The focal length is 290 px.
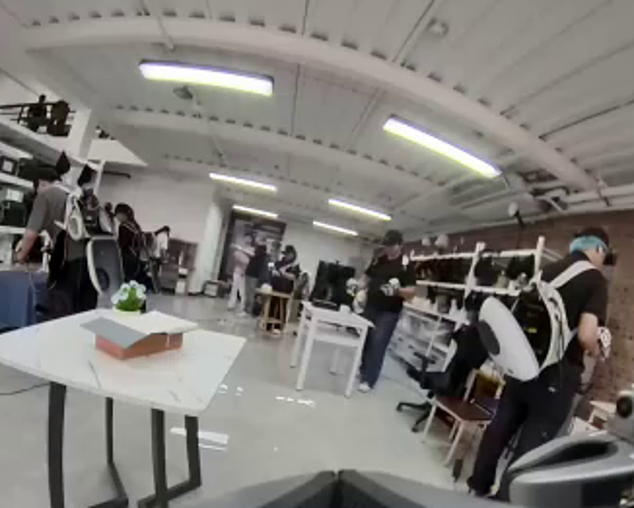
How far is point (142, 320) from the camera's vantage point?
0.833m

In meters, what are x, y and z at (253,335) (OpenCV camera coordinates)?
(-0.969, 1.209, 4.258)

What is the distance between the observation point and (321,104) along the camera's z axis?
10.426 ft

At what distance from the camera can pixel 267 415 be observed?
1.918 m

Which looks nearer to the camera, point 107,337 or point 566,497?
point 566,497

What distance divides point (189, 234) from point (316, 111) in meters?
3.448

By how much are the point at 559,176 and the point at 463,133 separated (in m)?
1.054

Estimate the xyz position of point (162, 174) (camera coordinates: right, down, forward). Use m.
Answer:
(-2.995, -1.666, 5.555)

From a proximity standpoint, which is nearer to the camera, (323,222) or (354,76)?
(354,76)

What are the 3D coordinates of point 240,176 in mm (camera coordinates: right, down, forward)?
(-1359, -1419, 5309)

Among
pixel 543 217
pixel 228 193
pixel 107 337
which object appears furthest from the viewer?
pixel 228 193

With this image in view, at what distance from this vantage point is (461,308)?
341.8 cm

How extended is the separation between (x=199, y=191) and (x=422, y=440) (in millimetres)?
5544

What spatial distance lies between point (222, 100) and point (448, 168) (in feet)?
9.612

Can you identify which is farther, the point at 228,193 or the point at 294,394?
the point at 228,193

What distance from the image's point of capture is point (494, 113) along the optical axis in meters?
2.358

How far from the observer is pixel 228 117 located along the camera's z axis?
12.776 ft

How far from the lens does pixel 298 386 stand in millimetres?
2540

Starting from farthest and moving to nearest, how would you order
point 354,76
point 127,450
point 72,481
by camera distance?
point 354,76, point 127,450, point 72,481

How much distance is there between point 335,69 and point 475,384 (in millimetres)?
2992

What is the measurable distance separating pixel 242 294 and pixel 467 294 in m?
3.862

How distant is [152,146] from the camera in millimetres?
5101

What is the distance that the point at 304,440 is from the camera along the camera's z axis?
5.482 feet
